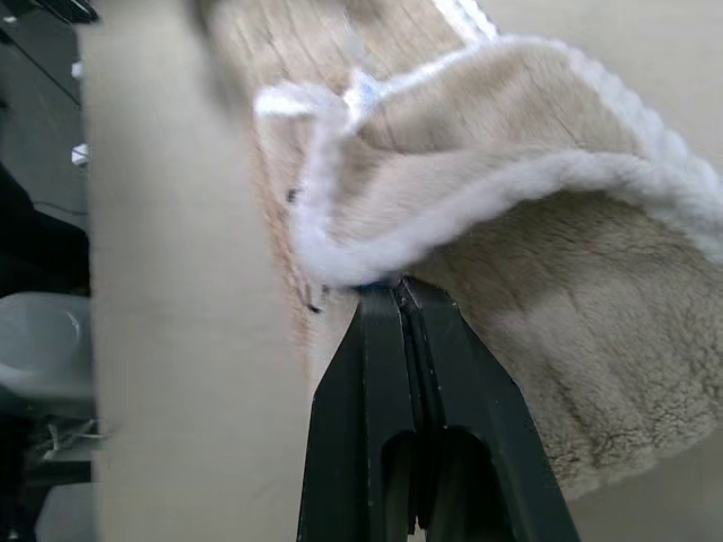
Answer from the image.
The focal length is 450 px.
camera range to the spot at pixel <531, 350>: 90 millimetres
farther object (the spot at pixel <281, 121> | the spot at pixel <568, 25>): the spot at pixel <568, 25>
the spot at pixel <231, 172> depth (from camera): 181 millimetres
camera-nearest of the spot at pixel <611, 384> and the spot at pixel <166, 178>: the spot at pixel <611, 384>
